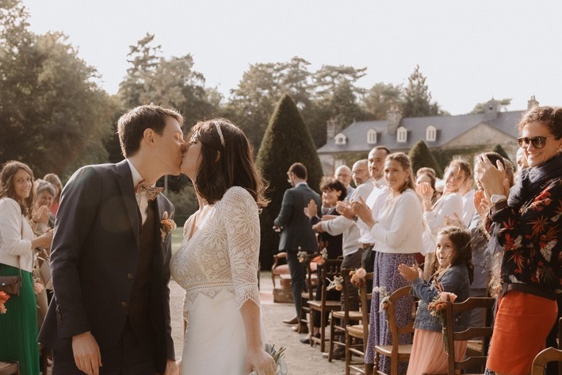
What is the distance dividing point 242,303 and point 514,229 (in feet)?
6.66

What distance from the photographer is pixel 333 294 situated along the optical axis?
10.3 m

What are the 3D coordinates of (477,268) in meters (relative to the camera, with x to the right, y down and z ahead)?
(1.85, 0.79, 7.38)

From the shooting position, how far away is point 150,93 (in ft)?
208

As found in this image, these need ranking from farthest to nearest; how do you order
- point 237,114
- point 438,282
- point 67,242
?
point 237,114, point 438,282, point 67,242

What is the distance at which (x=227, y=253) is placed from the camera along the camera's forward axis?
3510 millimetres

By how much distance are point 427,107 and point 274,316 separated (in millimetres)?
66920

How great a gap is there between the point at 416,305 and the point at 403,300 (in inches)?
4.8

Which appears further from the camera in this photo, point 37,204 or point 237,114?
point 237,114

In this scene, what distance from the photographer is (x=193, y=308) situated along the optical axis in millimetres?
3553

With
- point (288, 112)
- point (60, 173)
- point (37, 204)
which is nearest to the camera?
point (37, 204)

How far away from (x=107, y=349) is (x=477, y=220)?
4856mm

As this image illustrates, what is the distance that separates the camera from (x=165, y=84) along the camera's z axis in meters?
63.0

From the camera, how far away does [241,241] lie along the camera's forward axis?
3.44 metres

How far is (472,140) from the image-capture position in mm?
61272

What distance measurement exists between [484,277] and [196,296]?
14.4 ft

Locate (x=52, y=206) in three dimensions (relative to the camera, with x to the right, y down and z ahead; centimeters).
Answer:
(-342, 27, 1093)

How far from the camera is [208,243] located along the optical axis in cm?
350

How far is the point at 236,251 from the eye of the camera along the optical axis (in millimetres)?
3450

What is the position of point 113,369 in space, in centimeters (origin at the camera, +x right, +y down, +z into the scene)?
(-78, 85, 338)

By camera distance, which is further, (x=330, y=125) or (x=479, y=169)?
(x=330, y=125)

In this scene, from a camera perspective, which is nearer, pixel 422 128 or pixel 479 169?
pixel 479 169

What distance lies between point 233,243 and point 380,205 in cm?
610
